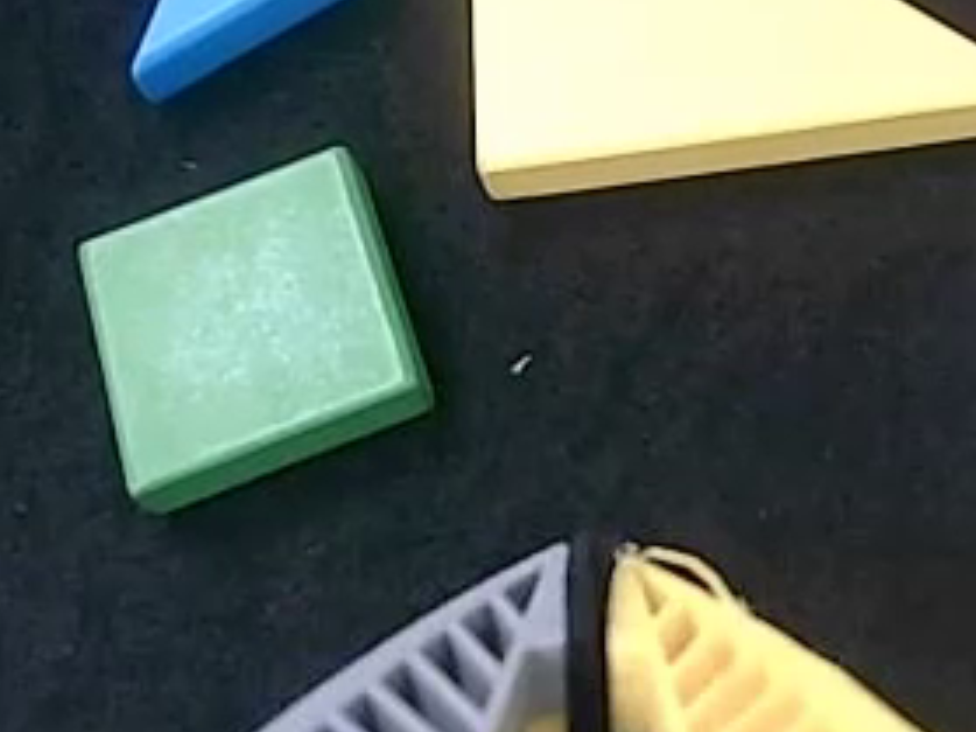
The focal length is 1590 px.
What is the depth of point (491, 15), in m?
0.20
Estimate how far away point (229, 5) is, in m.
0.20
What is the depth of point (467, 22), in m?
0.21
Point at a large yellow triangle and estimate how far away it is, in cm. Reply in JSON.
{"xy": [655, 33], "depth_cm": 19.7}
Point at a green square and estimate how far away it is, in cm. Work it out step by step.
Location: (253, 330)
Opposite edges: (105, 384), (393, 276)
Apparent span = sqrt((393 - 105)^2 + (384 - 276)^2) = 308 px
Actual span: about 3.5 cm
Depth = focal length * actual span / apparent span = 1590 * 3.5 / 308 = 18.1 cm
